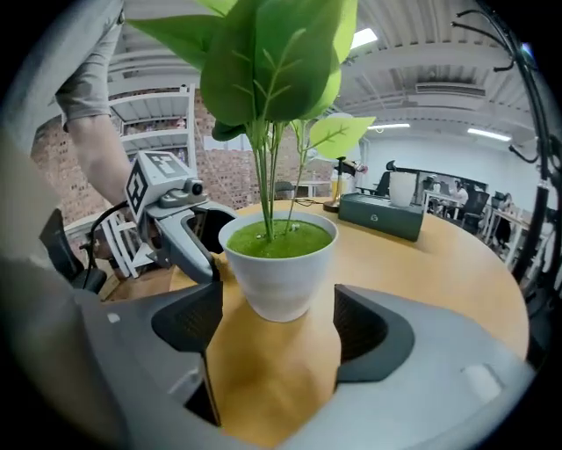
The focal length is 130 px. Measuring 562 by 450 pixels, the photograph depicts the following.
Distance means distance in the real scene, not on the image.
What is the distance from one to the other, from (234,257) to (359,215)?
0.386 meters

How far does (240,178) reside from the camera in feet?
7.173

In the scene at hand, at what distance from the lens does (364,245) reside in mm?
262

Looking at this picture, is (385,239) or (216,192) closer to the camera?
(385,239)

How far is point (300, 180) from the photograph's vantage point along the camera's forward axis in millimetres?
3011

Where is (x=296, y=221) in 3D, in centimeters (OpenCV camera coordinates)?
(2.2, 0.1, 16.9)

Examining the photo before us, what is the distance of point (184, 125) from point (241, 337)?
217.8cm

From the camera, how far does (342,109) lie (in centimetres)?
274.0

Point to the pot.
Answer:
(279,272)

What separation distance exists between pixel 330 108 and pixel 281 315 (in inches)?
153.42

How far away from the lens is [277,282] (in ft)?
0.294

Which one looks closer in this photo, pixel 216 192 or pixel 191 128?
pixel 191 128

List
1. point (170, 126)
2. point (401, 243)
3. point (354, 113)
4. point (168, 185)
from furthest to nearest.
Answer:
point (354, 113)
point (170, 126)
point (401, 243)
point (168, 185)

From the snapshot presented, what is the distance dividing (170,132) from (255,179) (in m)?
1.564

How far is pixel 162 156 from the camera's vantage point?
0.159 m

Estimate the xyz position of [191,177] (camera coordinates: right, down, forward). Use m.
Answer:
(-0.136, -0.066, 0.180)

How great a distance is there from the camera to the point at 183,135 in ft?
3.654

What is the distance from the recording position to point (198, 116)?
148.6 centimetres
